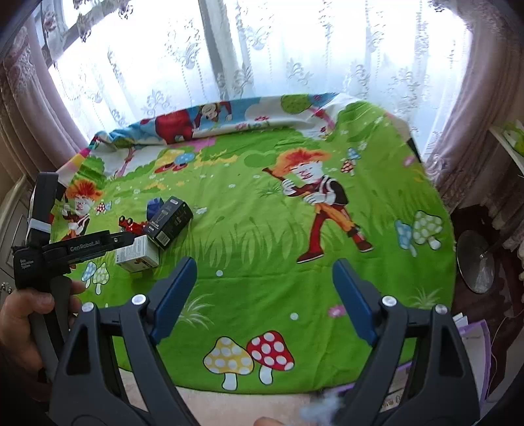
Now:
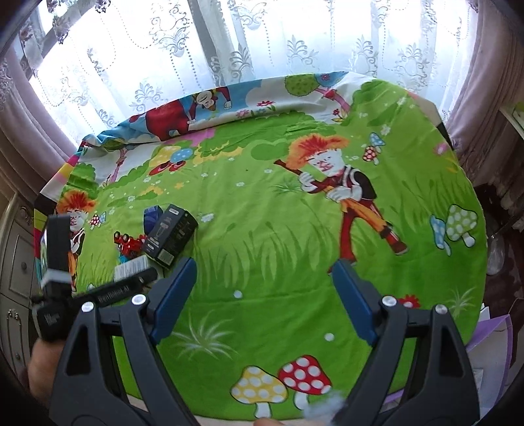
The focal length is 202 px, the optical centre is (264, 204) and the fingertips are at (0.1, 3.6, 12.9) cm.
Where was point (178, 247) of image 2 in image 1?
[174, 232]
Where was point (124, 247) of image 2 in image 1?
[127, 229]
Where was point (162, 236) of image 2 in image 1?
[162, 220]
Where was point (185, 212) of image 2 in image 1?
[183, 203]
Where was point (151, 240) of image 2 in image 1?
[152, 223]
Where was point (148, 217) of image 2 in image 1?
[151, 208]
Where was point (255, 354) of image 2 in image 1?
[228, 325]
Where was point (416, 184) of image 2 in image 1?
[386, 193]
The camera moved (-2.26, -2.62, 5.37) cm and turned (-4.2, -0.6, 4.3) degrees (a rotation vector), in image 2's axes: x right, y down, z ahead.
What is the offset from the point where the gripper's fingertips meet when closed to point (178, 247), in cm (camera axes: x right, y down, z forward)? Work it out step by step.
In image 1: (174, 232)
Lens distortion: small
Without the rotation = (174, 232) rotated by (4.2, 0.6, -4.3) degrees = (179, 223)
Disparity in y = 223 − 247 = -24 px
Pixels from centre = 223 − 204 = 19 px
Depth = (focal length × move down − pixels from centre × move ahead) / disparity = (202 × (-2.62) − 19 × 5.37) / (-24) = (-529.24 − 102.03) / (-24) = -631.27 / (-24) = 26.3 cm
Right of the camera ≈ -12.3 cm
Down from the camera ≈ 6.1 cm
From the fingertips = (right, down, depth) − fingertips = (-12.3, 6.1, 26.3) − (0.1, 3.6, 12.9) = (-12.4, 2.5, 13.4) cm
Is that point where the fingertips would close? no
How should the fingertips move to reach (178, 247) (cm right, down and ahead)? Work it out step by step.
In image 1: (174, 232)
Lens distortion: small
Without the rotation = (174, 232) rotated by (4.2, 0.6, -4.3) degrees = (179, 223)
Disparity in y = 223 − 247 = -24 px
Pixels from centre = 223 − 204 = 19 px
Depth = (focal length × move down − pixels from centre × move ahead) / disparity = (202 × (-2.62) − 19 × 5.37) / (-24) = (-529.24 − 102.03) / (-24) = -631.27 / (-24) = 26.3 cm
Right of the camera ≈ -12.2 cm
Down from the camera ≈ 6.0 cm
From the fingertips = (right, down, depth) − fingertips = (-12.2, 6.0, 26.3) − (0.1, 3.6, 12.9) = (-12.3, 2.4, 13.4) cm
Is that point where the fingertips would close? no
